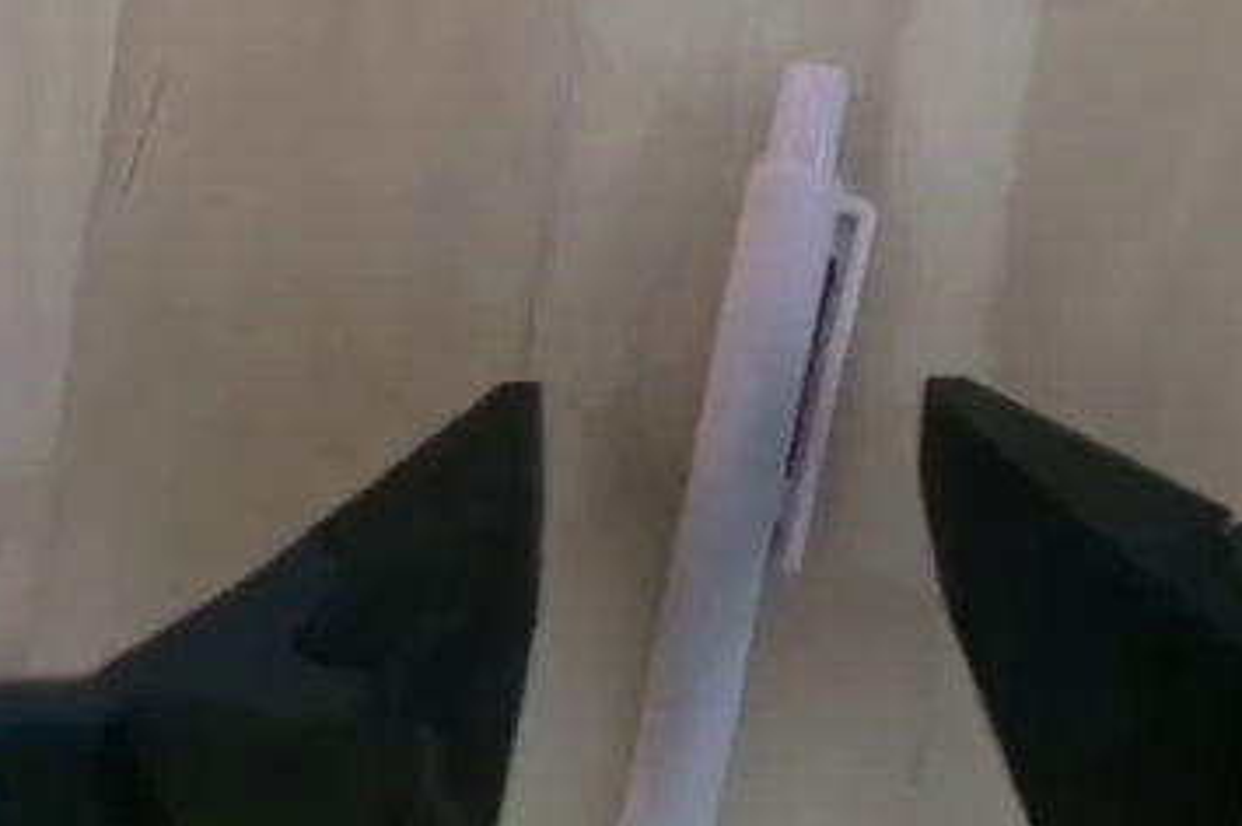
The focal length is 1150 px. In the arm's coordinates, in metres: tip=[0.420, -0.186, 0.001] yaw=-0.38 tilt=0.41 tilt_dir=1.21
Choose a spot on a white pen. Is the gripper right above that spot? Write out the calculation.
White pen: at (802, 222)
Spot straight below the gripper: (730, 446)
Error right in the image ≈ 0.007 m
Error up in the image ≈ 0.022 m
Image right, in the arm's axes = (cos(yaw), sin(yaw)) = (cos(-0.38), sin(-0.38)) = (0.929, -0.371)
Image up, in the arm's axes = (-sin(yaw), cos(yaw)) = (0.371, 0.929)
Move = error right * image right + error up * image up = 0.007 * (0.929, -0.371) + 0.022 * (0.371, 0.929) = (0.015, 0.018) m
New position = tip + move = (0.420, -0.186) + (0.015, 0.018) = (0.435, -0.168) m
Length of the move = sqrt(0.015^2 + 0.018^2) = 0.023 m
Lined up (within 0.02 m)? 0.023 >= 0.02, so no
